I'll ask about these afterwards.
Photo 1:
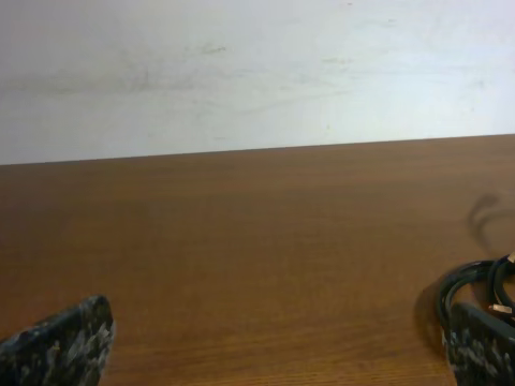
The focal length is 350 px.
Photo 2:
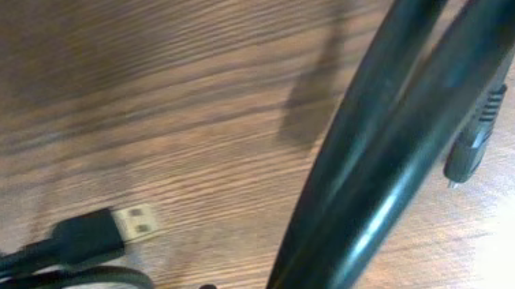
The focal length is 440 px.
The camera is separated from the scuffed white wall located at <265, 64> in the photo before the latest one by 55.5cm.
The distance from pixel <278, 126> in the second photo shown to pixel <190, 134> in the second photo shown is 4.1cm.
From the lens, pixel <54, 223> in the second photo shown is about 22.7cm away.
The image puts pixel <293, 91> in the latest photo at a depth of 18.8cm.
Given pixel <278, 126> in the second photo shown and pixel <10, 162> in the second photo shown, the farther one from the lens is pixel <10, 162> in the second photo shown.
